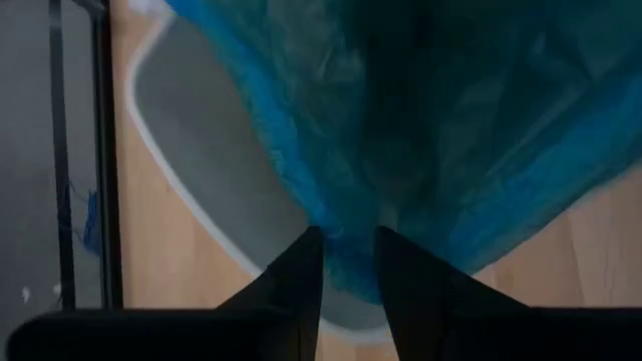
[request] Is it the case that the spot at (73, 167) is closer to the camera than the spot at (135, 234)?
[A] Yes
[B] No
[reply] [B] No
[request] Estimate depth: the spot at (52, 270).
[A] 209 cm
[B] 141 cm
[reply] [B] 141 cm
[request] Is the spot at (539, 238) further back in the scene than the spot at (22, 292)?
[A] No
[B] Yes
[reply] [A] No
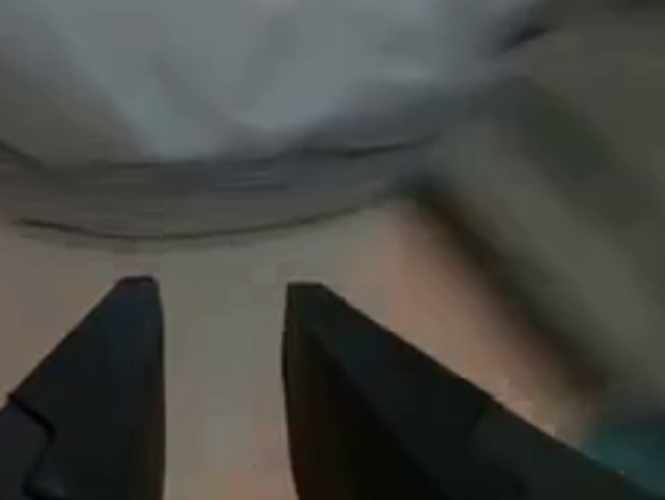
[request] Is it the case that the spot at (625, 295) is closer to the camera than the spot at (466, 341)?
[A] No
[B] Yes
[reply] [A] No
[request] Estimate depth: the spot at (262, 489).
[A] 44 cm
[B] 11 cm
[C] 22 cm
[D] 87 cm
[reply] [A] 44 cm
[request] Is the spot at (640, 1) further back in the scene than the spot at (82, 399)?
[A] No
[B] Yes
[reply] [B] Yes
